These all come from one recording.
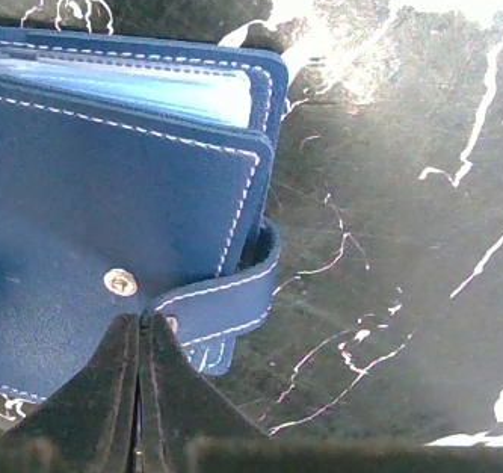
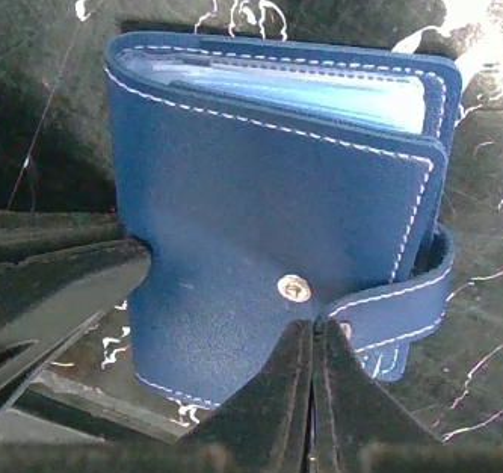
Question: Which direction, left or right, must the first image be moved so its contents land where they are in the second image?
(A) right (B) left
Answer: (A)

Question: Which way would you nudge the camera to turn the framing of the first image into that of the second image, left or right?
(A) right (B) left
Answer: (B)

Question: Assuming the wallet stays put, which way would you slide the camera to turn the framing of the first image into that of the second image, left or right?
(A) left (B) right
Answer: (A)

